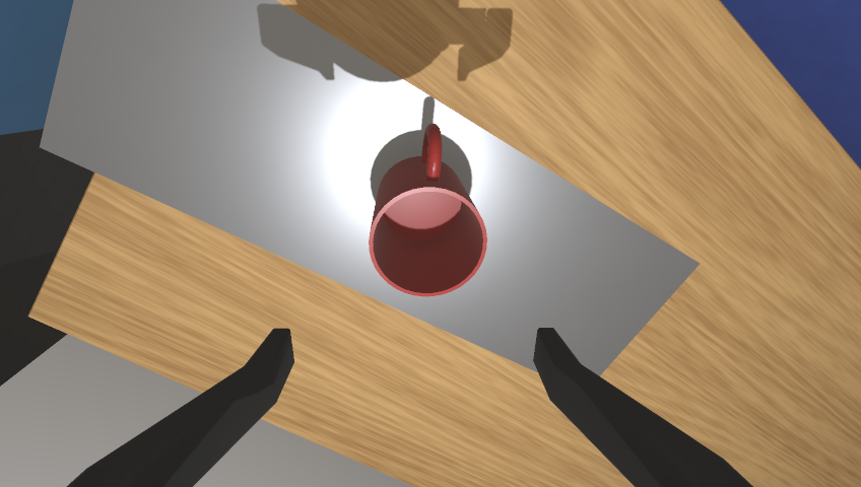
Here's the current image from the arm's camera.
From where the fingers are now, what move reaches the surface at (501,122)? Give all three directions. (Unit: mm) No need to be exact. 80mm to the right, 37mm up, 287mm forward
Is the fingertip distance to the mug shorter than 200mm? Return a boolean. false
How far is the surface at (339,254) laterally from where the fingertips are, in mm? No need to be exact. 80mm to the left
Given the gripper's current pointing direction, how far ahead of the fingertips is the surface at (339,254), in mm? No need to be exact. ~282mm
